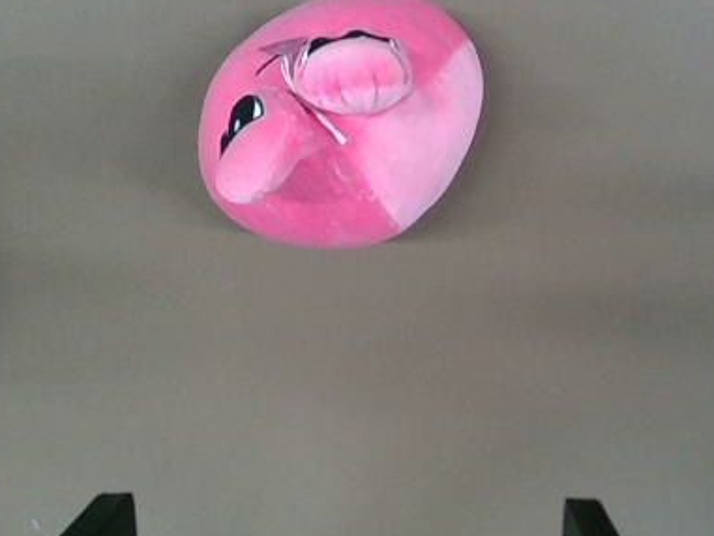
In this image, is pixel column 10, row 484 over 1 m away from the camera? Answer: No
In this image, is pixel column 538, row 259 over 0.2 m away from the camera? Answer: Yes
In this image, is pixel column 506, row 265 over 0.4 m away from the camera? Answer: Yes
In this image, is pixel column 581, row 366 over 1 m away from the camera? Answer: No
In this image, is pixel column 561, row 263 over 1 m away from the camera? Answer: No
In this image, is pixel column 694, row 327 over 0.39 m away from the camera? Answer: Yes
